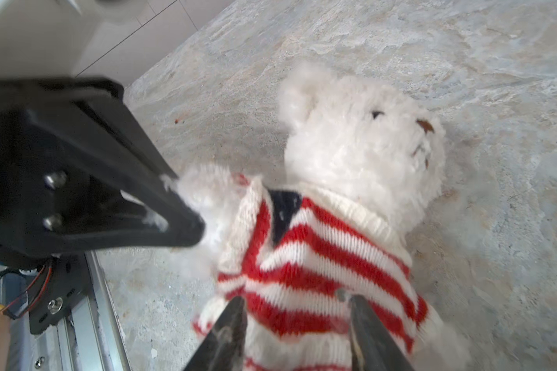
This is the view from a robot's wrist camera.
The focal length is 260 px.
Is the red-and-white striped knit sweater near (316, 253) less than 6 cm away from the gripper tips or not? Yes.
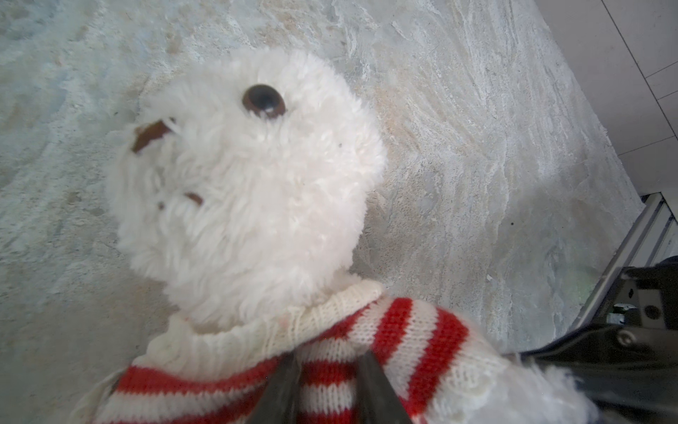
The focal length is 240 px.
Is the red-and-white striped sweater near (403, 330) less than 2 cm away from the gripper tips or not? No.
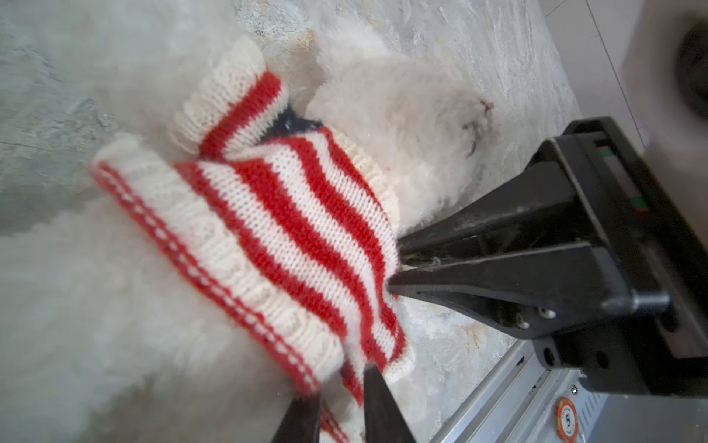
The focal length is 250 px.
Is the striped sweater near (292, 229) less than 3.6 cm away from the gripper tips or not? No.
